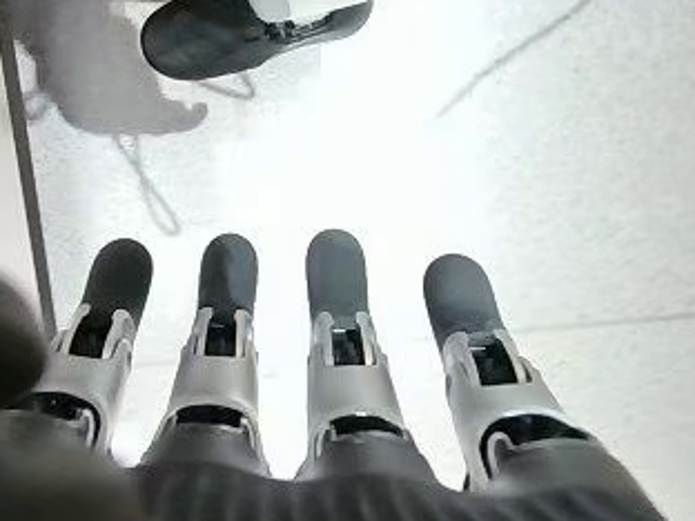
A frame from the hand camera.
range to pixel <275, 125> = 532 mm
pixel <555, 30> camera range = 557 mm
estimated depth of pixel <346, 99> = 538 mm
